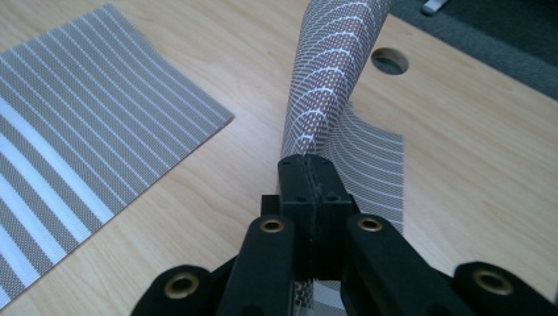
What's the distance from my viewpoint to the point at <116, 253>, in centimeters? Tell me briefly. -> The point at <116, 253> appears at a camera distance of 24.2cm.
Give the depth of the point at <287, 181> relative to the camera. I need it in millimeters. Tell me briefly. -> Along the camera's viewing axis, the point at <287, 181> is 93mm out.
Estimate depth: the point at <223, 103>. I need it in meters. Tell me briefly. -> The point at <223, 103> is at a depth of 0.321m.
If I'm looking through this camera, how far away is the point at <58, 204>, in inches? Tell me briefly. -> The estimated depth of the point at <58, 204> from the camera is 10.1in.
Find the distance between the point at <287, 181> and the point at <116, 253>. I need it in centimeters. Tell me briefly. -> The actual distance between the point at <287, 181> and the point at <116, 253> is close to 21.8cm.
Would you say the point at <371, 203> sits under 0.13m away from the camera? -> nope
